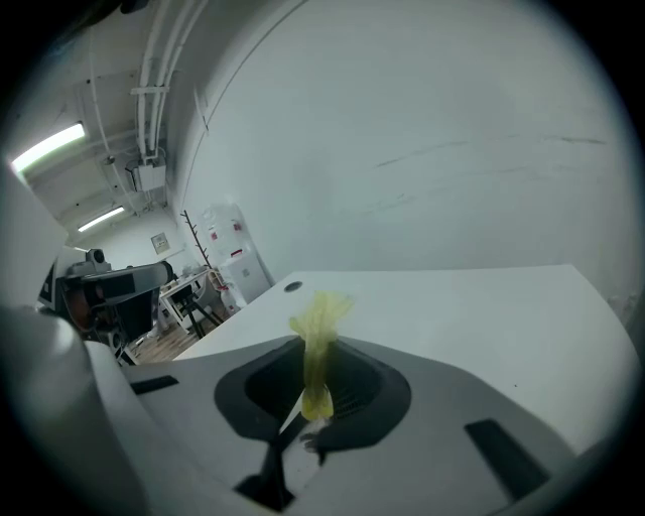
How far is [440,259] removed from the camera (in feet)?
1.677

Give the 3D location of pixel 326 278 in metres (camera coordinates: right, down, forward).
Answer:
(0.021, 0.068, 0.500)

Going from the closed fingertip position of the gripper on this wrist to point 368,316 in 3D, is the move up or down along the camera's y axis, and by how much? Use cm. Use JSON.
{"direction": "down", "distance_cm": 6.2}

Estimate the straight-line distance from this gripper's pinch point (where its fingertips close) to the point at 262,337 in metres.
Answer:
0.277

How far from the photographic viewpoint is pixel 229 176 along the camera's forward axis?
106.1 centimetres

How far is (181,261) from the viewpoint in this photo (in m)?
3.540

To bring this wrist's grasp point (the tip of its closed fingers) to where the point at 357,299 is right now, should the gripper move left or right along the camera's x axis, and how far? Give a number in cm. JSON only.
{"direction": "right", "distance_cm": 9.4}

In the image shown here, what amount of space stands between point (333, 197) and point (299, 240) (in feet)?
1.152

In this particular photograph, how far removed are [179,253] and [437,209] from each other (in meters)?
5.477

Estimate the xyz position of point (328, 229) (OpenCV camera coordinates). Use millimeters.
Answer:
(42, -147, 764)

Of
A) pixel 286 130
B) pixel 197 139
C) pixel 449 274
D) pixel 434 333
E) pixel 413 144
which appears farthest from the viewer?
pixel 197 139

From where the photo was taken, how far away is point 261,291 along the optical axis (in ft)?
4.289

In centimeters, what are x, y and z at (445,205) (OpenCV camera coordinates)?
(44.2, -18.6, 42.8)

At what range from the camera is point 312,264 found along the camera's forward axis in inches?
36.86

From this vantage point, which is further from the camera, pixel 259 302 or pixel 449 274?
pixel 259 302

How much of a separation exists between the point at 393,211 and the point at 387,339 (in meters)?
0.495

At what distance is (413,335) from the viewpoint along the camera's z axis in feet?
0.663

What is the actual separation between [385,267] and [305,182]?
0.566 m

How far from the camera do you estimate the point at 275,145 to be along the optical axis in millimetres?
708

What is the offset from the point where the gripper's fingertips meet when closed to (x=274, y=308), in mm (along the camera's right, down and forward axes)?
(-124, 95, 315)

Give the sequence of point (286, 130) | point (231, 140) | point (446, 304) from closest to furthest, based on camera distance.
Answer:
point (446, 304) < point (286, 130) < point (231, 140)

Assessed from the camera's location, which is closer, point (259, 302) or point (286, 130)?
point (259, 302)

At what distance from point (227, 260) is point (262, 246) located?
1.124 ft

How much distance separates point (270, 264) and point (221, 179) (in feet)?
2.968

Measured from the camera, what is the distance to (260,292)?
4.273ft

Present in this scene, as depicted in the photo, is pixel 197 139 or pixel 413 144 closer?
pixel 413 144

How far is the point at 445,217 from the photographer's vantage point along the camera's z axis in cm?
44.5
